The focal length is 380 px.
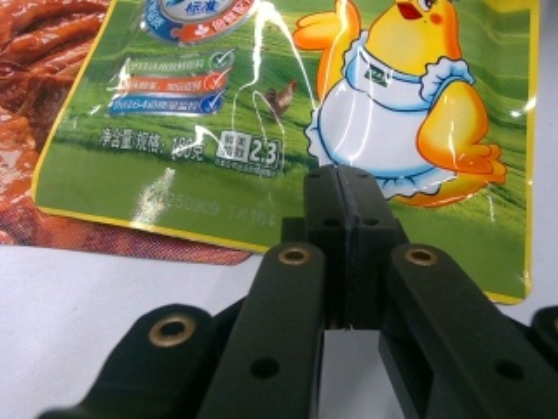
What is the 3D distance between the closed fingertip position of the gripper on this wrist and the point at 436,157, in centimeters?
3.2

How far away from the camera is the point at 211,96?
4.49 inches

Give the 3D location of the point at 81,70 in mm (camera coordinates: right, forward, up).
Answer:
(-64, 129, 45)

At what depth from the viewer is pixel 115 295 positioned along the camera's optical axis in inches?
4.37

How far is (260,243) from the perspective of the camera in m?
0.109

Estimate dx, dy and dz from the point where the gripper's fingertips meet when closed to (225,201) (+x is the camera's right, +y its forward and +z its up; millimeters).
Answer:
(-34, 0, 4)

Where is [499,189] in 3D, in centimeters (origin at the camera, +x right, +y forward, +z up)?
(6.5, 10.6, 0.6)

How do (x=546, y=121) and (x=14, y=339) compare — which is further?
(x=546, y=121)

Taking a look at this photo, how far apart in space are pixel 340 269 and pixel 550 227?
8.1cm

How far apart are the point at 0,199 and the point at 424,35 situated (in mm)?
139

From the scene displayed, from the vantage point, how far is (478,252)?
0.103 meters

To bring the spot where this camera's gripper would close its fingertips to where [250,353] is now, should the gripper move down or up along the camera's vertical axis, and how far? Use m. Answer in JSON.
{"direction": "down", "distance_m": 0.018}

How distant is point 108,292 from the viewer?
11.2 centimetres

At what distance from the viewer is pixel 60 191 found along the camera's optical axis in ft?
0.382

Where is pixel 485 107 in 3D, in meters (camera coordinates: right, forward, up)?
(0.064, 0.112, 0.032)

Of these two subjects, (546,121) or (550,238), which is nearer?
(550,238)

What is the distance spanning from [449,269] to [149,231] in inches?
3.29

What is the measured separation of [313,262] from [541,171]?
0.327ft

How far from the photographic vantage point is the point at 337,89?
112 millimetres

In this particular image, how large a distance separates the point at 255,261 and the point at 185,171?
33mm

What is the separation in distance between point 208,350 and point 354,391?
55 millimetres

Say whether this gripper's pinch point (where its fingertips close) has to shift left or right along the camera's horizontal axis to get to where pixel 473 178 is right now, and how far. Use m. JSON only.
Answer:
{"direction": "right", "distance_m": 0.038}

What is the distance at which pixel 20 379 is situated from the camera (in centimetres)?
10.2

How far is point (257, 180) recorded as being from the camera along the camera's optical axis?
11.0 cm
